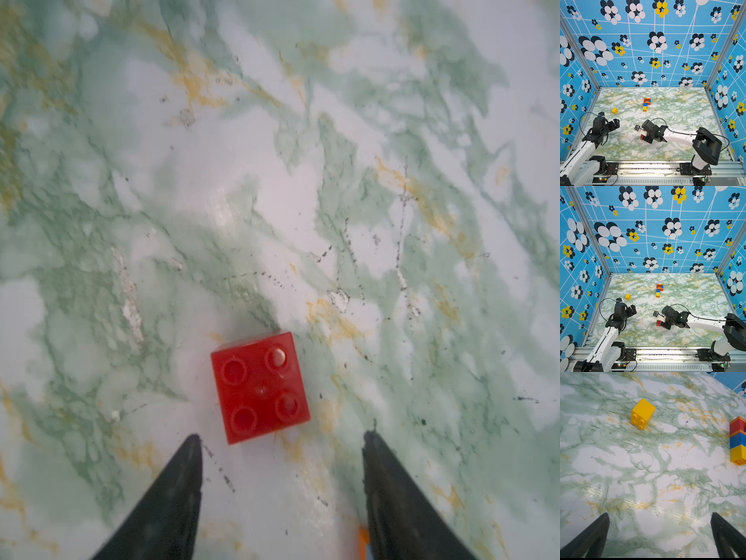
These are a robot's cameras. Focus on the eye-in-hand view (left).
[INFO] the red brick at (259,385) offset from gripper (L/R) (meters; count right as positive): -0.011
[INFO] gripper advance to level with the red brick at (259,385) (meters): 0.026
